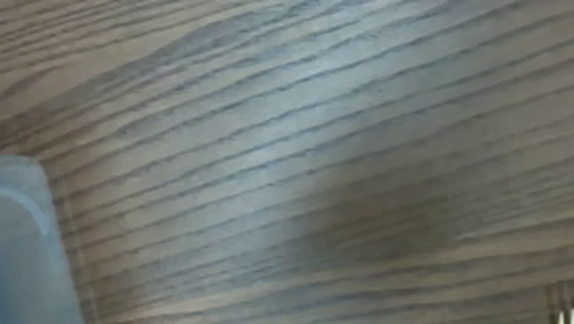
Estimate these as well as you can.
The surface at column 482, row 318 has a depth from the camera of 30 cm.
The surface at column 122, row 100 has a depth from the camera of 31 cm.
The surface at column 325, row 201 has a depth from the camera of 30 cm.
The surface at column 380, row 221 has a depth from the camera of 30 cm.
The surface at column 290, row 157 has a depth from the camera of 30 cm.
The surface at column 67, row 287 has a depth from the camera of 32 cm.
